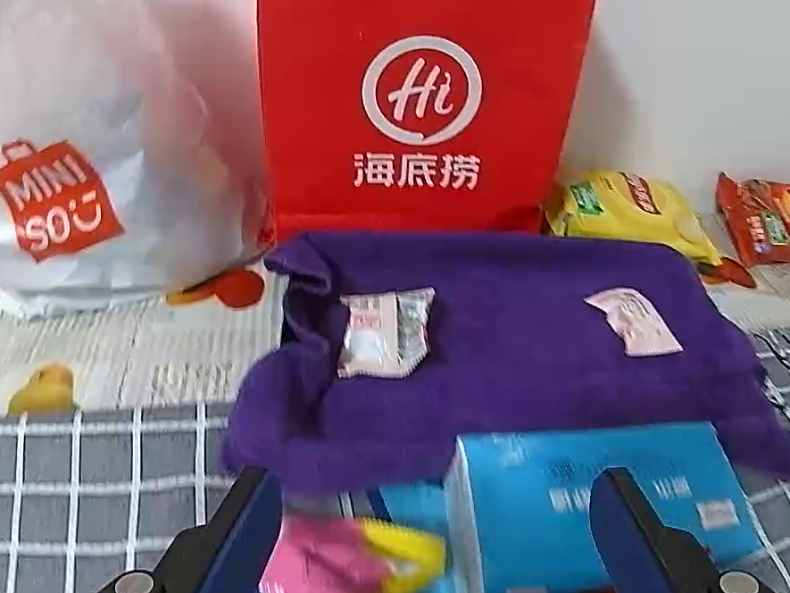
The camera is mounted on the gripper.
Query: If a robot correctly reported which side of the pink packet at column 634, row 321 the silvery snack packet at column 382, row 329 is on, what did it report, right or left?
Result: left
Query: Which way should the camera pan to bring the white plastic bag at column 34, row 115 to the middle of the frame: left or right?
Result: left
